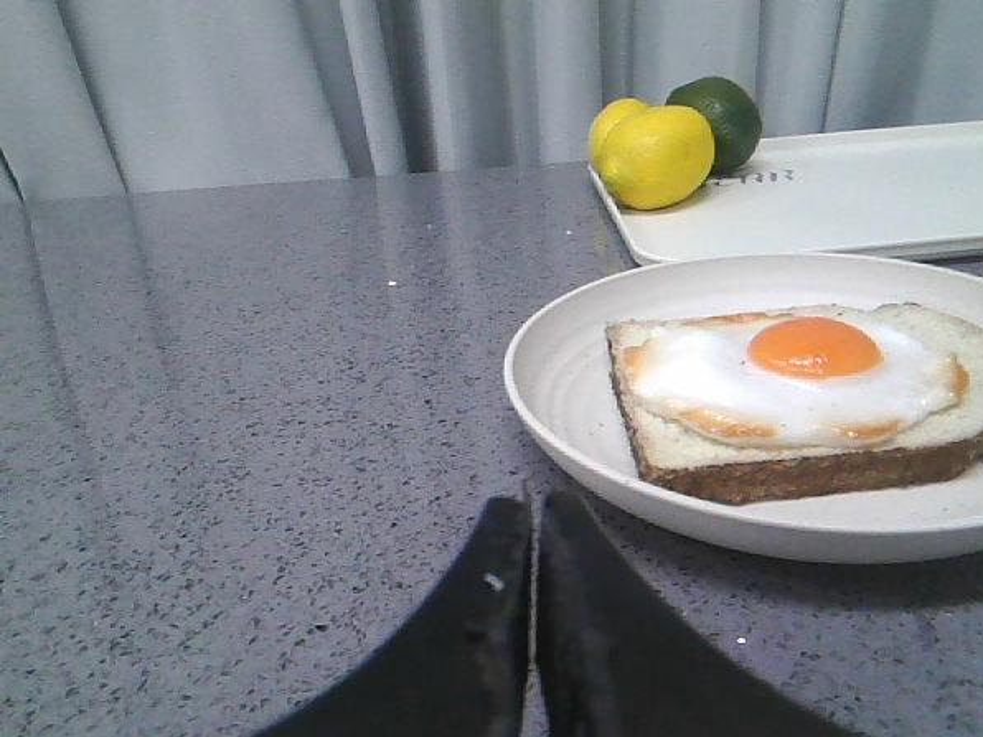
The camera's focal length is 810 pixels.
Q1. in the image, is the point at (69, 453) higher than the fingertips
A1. Yes.

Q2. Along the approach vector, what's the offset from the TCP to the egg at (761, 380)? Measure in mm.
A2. 145 mm ahead.

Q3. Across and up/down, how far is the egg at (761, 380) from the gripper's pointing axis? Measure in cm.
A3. Shift 7.7 cm to the right and 2.5 cm down.

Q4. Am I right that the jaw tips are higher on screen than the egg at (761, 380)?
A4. No.

